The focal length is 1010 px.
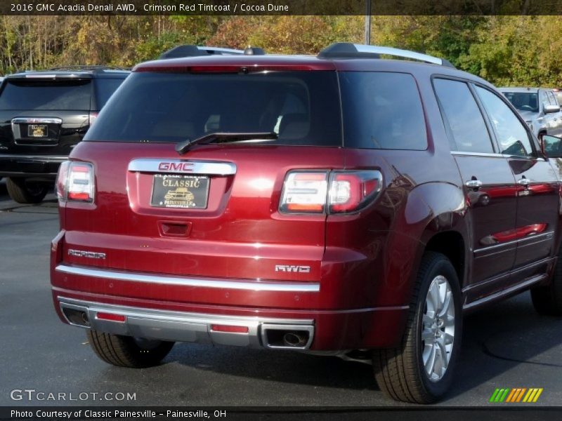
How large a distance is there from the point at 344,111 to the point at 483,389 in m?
1.82

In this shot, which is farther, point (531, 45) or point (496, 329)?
point (531, 45)

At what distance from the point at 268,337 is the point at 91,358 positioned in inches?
73.6

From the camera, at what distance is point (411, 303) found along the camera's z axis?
4.99 metres

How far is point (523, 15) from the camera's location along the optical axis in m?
44.6

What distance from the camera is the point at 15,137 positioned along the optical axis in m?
13.7

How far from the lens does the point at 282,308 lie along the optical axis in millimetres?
4594

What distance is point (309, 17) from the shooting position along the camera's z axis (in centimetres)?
4462

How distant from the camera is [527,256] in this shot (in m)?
6.70

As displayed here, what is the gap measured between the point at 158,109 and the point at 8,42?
4305cm

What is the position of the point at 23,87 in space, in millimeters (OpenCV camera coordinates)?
(-3510, -1681, 13836)

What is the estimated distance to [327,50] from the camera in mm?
5367

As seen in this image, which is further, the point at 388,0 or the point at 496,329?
the point at 388,0

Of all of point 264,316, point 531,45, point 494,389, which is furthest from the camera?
point 531,45

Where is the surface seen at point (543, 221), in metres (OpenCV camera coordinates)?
(1.79, 0.07, 6.94)

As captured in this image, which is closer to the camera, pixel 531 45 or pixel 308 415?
pixel 308 415

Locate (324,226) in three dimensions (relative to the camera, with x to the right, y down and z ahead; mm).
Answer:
(196, 75, 4602)

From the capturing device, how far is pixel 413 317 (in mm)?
4984

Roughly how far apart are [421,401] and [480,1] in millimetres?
42831

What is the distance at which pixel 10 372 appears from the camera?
5.79 meters

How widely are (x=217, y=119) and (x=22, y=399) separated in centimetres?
178

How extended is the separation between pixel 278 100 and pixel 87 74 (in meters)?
9.09

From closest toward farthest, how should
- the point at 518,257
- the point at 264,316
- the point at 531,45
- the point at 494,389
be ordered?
the point at 264,316 → the point at 494,389 → the point at 518,257 → the point at 531,45
